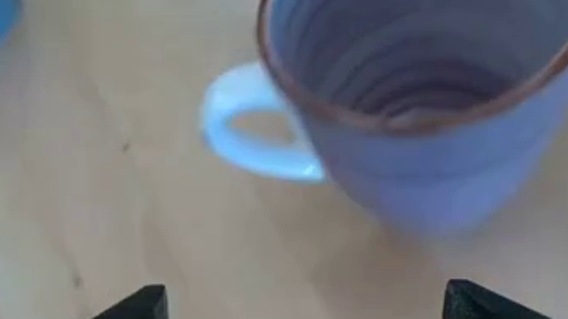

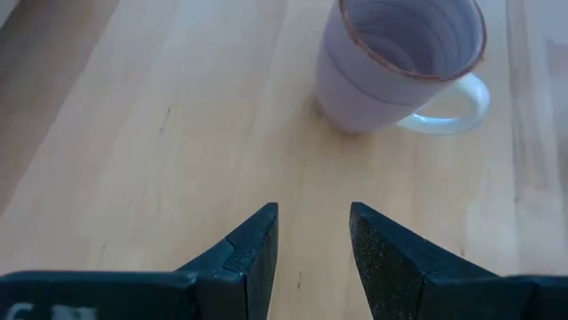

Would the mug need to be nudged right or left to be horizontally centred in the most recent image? left
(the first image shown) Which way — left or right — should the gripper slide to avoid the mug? left
